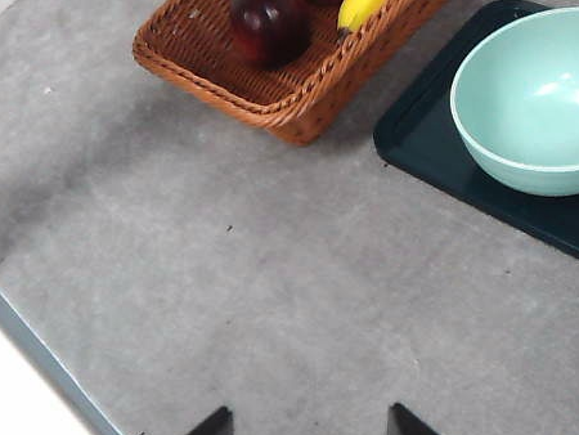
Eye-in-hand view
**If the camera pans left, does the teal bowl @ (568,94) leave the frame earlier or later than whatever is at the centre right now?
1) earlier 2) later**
1) earlier

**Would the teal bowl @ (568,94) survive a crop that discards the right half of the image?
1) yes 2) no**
2) no

